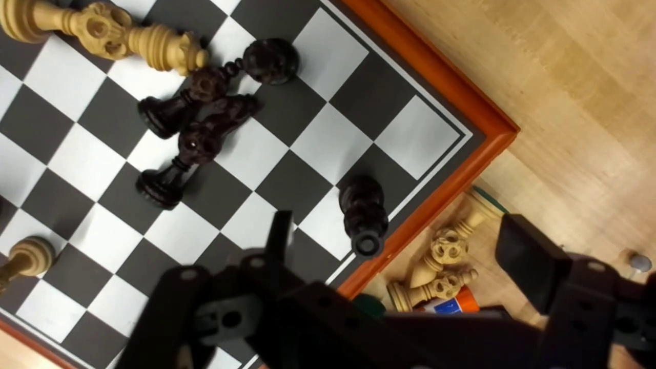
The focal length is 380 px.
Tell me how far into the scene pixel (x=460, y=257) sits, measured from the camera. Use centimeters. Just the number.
27

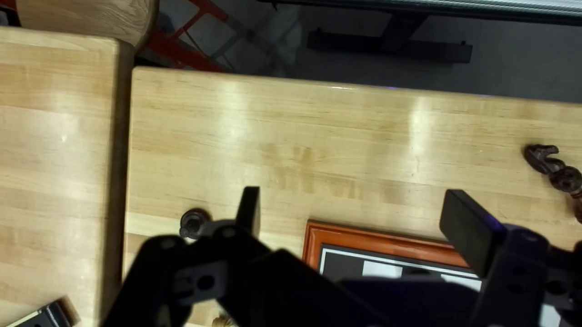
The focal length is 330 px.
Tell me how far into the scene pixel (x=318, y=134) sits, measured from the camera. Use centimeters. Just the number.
37

